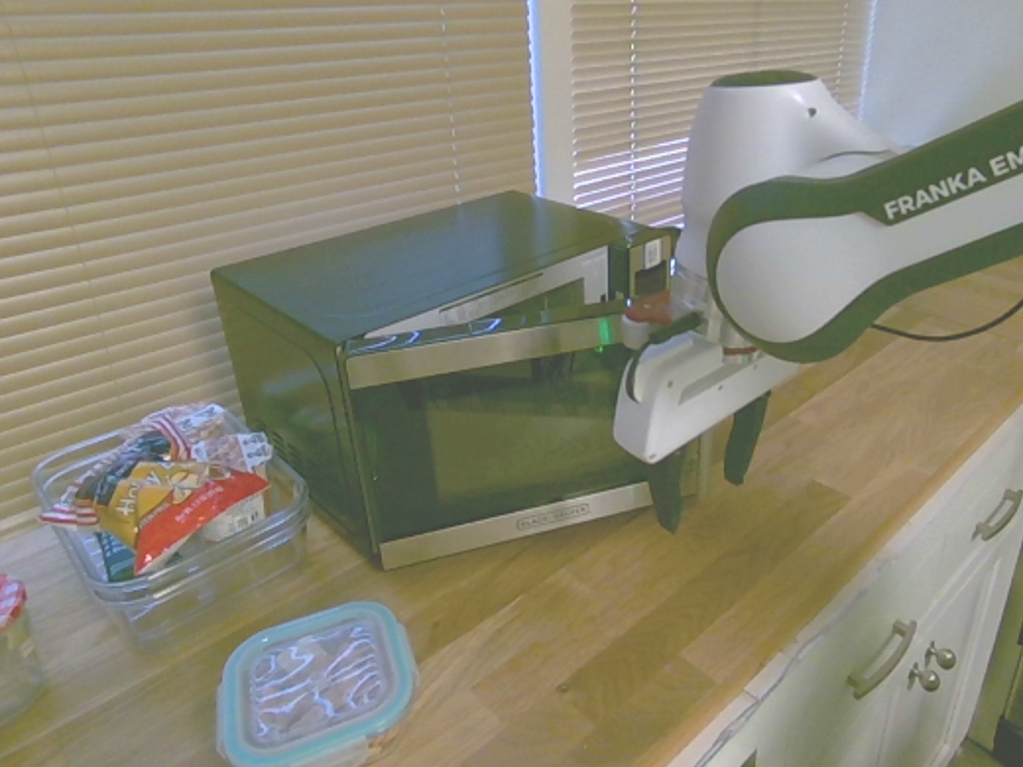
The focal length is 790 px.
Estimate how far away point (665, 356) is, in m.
0.53
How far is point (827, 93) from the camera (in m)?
0.48
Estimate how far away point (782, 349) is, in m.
0.41
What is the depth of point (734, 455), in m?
0.67
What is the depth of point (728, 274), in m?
0.41
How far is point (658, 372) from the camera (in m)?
0.52
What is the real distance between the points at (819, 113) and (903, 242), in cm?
14.0
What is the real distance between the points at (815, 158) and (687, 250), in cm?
10.5
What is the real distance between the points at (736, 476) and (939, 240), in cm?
37.0
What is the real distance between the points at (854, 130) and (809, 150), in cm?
2.8
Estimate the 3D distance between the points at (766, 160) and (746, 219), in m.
0.10
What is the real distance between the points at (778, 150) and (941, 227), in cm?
14.9
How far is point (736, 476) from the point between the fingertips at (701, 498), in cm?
4.0
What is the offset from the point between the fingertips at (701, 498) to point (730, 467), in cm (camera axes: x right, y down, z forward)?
2.8, -2.3, 2.0
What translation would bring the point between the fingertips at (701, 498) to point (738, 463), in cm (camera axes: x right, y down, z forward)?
3.3, -2.8, 1.2
